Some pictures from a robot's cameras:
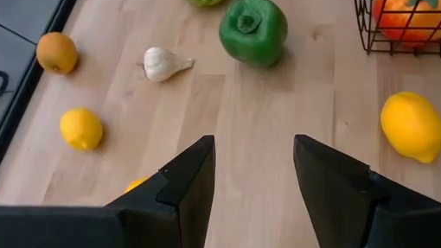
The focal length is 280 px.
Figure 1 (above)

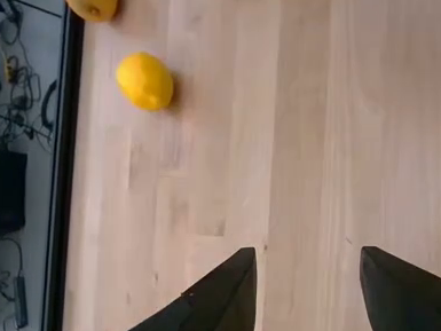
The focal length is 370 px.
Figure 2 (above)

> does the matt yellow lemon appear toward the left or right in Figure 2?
left
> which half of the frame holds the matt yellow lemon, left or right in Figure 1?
right
